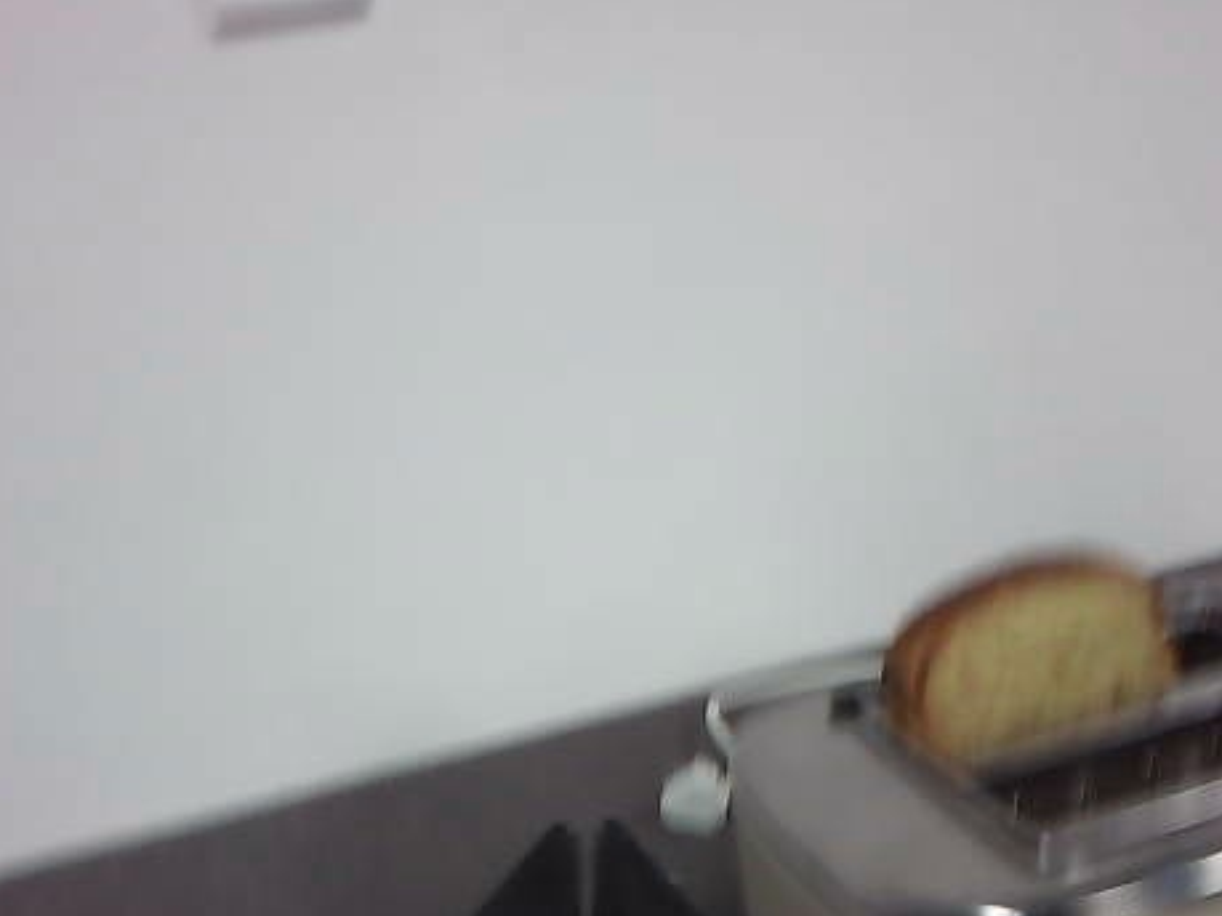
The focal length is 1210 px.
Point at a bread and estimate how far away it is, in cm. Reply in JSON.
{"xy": [1055, 643], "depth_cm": 41.3}
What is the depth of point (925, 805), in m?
0.37
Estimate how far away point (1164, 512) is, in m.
0.95
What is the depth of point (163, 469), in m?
0.73
